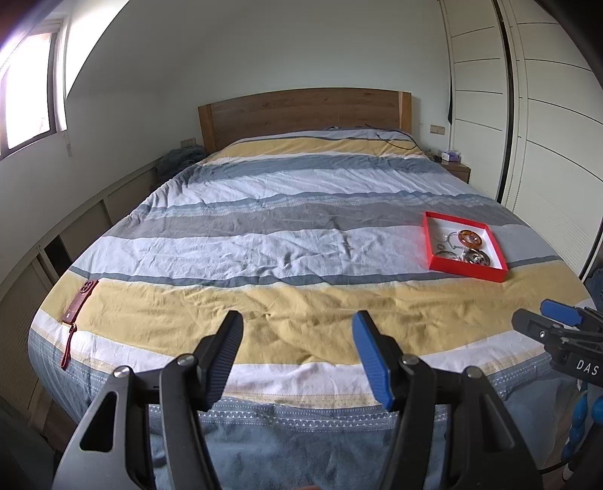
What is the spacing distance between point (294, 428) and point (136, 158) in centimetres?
206.4

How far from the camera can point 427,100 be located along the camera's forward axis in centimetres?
153.1

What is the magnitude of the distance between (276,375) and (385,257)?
1.114 ft

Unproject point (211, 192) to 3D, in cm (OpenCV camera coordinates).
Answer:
(-38.1, -27.1, 93.9)

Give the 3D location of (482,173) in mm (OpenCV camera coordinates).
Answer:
(1504, -652, 1356)

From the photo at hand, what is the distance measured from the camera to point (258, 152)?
144.1 cm

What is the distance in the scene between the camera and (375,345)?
0.283 ft

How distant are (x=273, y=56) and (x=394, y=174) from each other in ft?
4.928

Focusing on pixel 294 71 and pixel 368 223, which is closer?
pixel 368 223

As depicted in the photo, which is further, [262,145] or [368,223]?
[262,145]

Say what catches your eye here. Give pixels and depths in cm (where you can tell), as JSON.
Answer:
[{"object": "red phone case", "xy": [80, 302]}, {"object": "bed", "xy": [286, 234], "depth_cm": 58.2}]

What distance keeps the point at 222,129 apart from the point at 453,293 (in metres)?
2.038

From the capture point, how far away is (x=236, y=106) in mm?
1630

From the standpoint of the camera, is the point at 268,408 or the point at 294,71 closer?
the point at 268,408

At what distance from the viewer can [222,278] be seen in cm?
46.7

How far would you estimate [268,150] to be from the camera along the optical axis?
1.440 m

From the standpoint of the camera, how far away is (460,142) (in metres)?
1.563

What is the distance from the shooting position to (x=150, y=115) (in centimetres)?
149.7
